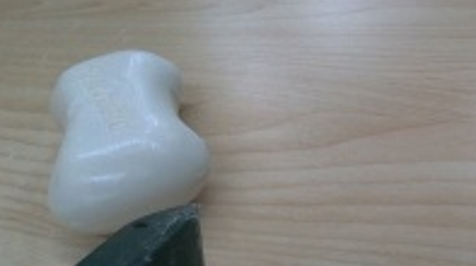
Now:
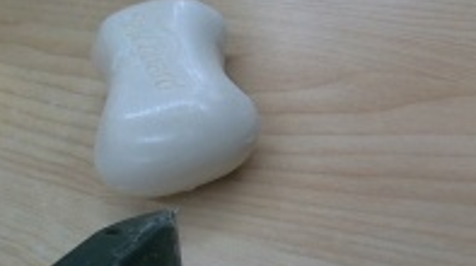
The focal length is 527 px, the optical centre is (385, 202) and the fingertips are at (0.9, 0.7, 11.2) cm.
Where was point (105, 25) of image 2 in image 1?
[62, 78]
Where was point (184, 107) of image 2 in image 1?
[136, 145]
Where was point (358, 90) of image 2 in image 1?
[307, 129]
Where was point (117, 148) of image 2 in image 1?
[70, 188]
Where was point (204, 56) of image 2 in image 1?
[158, 101]
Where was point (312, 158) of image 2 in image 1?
[263, 191]
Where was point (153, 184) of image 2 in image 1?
[106, 220]
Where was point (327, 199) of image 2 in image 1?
[276, 227]
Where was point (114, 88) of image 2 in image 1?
[69, 132]
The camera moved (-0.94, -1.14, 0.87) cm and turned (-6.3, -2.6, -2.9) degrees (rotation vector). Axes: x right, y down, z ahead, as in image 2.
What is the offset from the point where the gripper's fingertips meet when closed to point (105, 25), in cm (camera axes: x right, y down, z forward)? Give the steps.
Same point in image 1: (62, 78)
Lens distortion: small
Without the rotation = (62, 78) rotated by (6.3, 2.6, 2.9) degrees = (92, 3)
Parallax in y = 3 - 25 = -22 px
Pixels from centre = 3 - 202 = -199 px
Depth = (focal length * move down - pixels from centre * move ahead) / parallax = (527 * (-1.14) - (-199) * 0.87) / (-22) = (-600.78 - (-173.13)) / (-22) = -427.65 / (-22) = 19.4 cm
Right of the camera = (x - centre x) * depth / focal length = (105 - 385) * 19.4 / 527 = -10.3 cm
Down from the camera = (y - centre y) * depth / focal length = (25 - 202) * 19.4 / 527 = -6.5 cm
From the fingertips = (right, down, depth) - fingertips = (-10.3, -6.5, 19.4) - (0.9, 0.7, 11.2) = (-11.2, -7.2, 8.2) cm
Between the fingers? no
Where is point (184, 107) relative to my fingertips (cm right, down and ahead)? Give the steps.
Same point in image 1: (136, 145)
Lens distortion: small
Without the rotation = (136, 145) rotated by (6.3, 2.6, 2.9) degrees = (165, 75)
Parallax in y = 75 - 107 = -32 px
Pixels from centre = 75 - 202 = -127 px
Depth = (focal length * move down - pixels from centre * move ahead) / parallax = (527 * (-1.14) - (-127) * 0.87) / (-32) = (-600.78 - (-110.49)) / (-32) = -490.29 / (-32) = 15.3 cm
Right of the camera = (x - centre x) * depth / focal length = (184 - 385) * 15.3 / 527 = -5.8 cm
Down from the camera = (y - centre y) * depth / focal length = (107 - 202) * 15.3 / 527 = -2.8 cm
From the fingertips = (right, down, depth) - fingertips = (-5.8, -2.8, 15.3) - (0.9, 0.7, 11.2) = (-6.7, -3.5, 4.1) cm
Between the fingers? no
